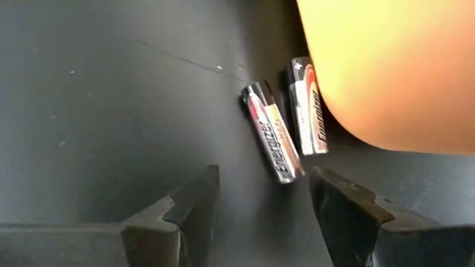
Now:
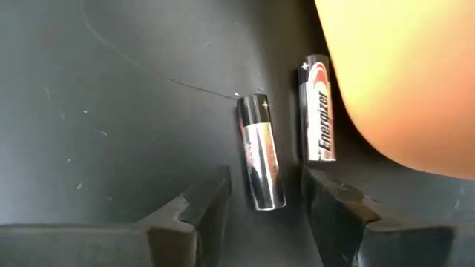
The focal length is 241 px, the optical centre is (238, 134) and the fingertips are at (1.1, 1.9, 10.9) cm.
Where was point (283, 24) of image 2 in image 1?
[267, 17]
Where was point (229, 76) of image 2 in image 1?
[215, 52]
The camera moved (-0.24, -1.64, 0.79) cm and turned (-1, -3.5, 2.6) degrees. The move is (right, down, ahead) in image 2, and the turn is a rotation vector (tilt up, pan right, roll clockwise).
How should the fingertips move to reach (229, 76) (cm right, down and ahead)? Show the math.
In image 1: (215, 52)
Lens distortion: small
Corrected for the turn = (215, 52) rotated by (1, 3.5, -2.6) degrees = (226, 48)
Disparity in y = 48 - 76 = -28 px
Pixels from centre = 48 - 134 = -86 px
Depth = (focal length * move down - pixels from centre * move ahead) / disparity = (241 * (-1.64) - (-86) * 0.79) / (-28) = (-395.24 - (-67.94)) / (-28) = -327.3 / (-28) = 11.7 cm
Right of the camera = (x - centre x) * depth / focal length = (229 - 238) * 11.7 / 241 = -0.4 cm
Down from the camera = (y - centre y) * depth / focal length = (76 - 134) * 11.7 / 241 = -2.8 cm
From the fingertips = (right, down, depth) - fingertips = (-0.4, -2.8, 11.7) - (1.1, 1.9, 10.9) = (-1.5, -4.7, 0.8) cm
Between the fingers? no
